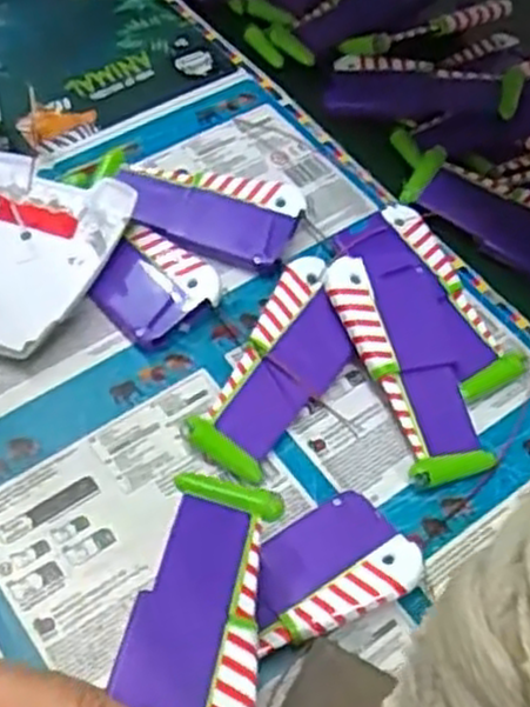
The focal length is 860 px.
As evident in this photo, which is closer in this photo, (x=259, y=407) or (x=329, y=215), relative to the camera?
(x=259, y=407)

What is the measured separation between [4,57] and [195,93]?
12.7 cm

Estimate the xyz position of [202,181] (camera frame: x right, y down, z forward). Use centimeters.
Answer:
(-3.5, -9.5, 48.0)

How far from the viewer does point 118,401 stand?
42.1cm

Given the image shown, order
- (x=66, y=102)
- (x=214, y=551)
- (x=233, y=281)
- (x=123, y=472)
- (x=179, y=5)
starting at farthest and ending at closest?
1. (x=179, y=5)
2. (x=66, y=102)
3. (x=233, y=281)
4. (x=123, y=472)
5. (x=214, y=551)

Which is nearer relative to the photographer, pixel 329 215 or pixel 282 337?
pixel 282 337

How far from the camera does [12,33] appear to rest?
1.889 ft

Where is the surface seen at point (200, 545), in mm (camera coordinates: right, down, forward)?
(-25, 73, 328)

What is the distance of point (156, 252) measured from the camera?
0.45 metres

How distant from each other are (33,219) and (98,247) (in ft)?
0.14

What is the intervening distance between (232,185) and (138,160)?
65 millimetres

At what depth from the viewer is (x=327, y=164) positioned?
0.52m

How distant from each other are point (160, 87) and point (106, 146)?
2.53 inches

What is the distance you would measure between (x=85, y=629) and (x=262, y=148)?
11.81 inches

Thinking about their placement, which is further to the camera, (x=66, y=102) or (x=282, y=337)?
(x=66, y=102)

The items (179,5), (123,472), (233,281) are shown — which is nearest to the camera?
(123,472)

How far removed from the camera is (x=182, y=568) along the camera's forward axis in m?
0.32

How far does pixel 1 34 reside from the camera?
1.878 feet

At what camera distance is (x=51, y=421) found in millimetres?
414

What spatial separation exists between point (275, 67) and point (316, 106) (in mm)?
46

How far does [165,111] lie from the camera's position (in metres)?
0.54

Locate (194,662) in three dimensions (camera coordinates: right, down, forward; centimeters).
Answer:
(-2.4, 10.6, 29.4)

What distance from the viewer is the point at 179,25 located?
22.97 inches
